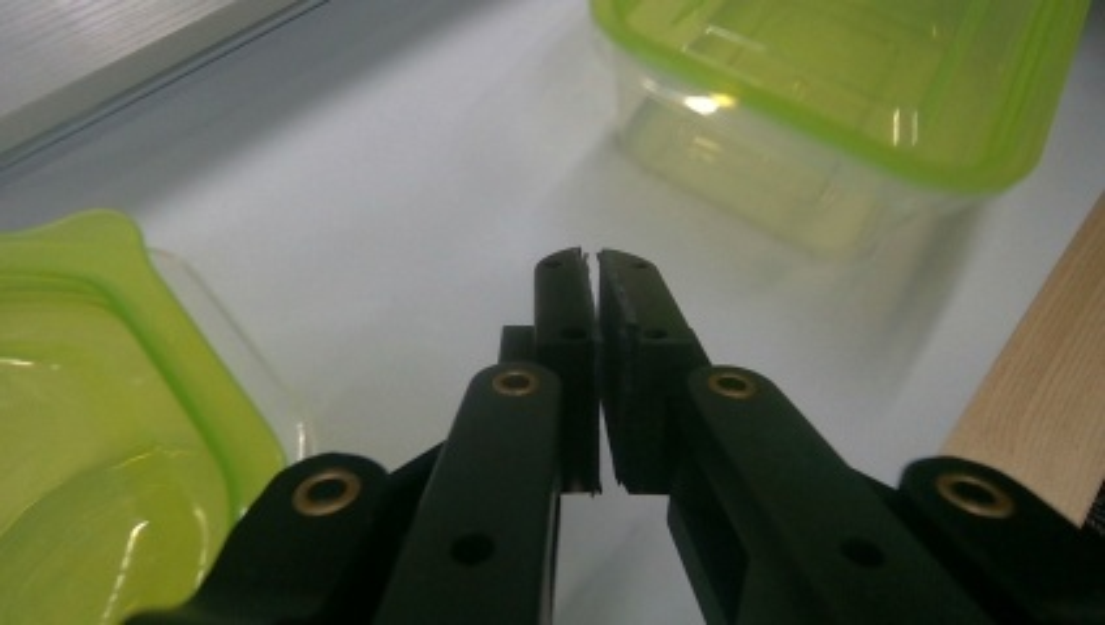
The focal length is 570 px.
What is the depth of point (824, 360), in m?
0.156
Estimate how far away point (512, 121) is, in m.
0.192
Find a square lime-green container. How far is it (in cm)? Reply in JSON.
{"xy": [845, 115], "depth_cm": 20.1}
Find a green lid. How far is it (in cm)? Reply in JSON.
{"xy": [918, 82], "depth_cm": 20.9}
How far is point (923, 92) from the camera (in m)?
0.207
